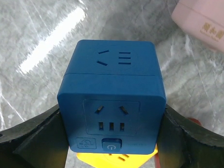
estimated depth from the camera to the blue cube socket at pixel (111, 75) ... 11.0 centimetres.
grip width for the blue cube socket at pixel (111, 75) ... 5.8 centimetres.
